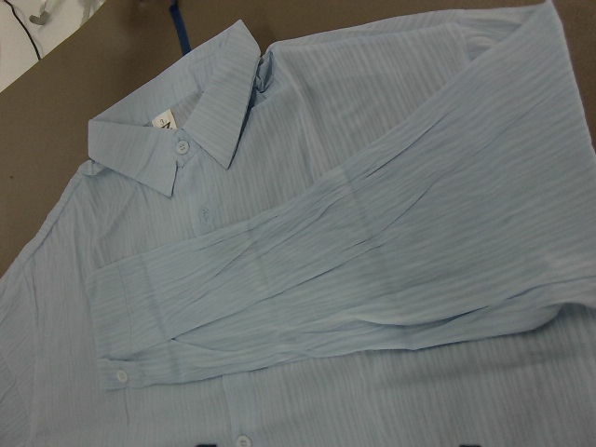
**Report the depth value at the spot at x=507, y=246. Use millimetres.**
Around 270 millimetres.

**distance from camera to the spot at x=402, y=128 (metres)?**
Looks like 0.311 metres.

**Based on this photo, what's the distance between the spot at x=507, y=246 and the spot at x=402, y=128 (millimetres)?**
Close to 108 millimetres.

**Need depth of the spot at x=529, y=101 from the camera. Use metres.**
0.274 metres.

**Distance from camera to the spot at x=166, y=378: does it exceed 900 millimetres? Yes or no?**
No

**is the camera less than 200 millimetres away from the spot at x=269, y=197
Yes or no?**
No

